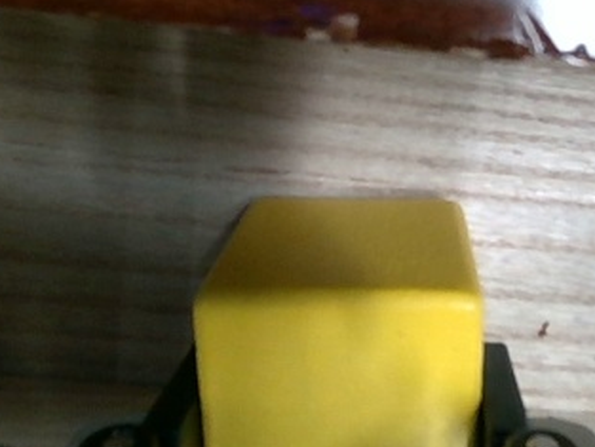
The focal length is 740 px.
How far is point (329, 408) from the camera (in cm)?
12.5
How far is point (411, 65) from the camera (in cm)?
16.8
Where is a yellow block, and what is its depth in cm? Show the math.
Location: (337, 312)
Edge pixels: (198, 368), (481, 368)
Size in the image = 481 − 198 = 283 px
Actual size ≈ 4.8 cm
Distance = focal length × actual size ÷ size in the image = 740 × 4.8 ÷ 283 = 12.6 cm
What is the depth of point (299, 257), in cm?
13.7
